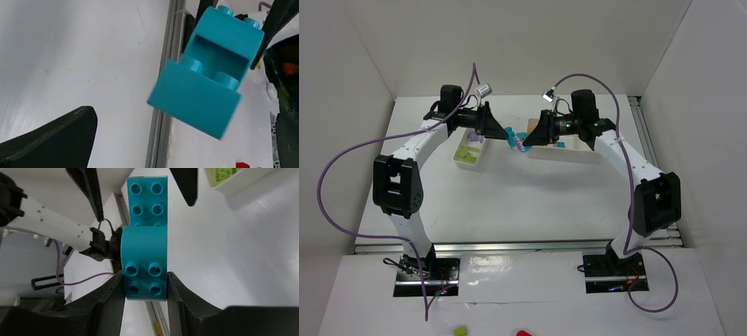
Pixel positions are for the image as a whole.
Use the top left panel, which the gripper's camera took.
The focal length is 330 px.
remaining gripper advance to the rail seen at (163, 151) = 16.5 centimetres
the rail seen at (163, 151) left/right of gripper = Left
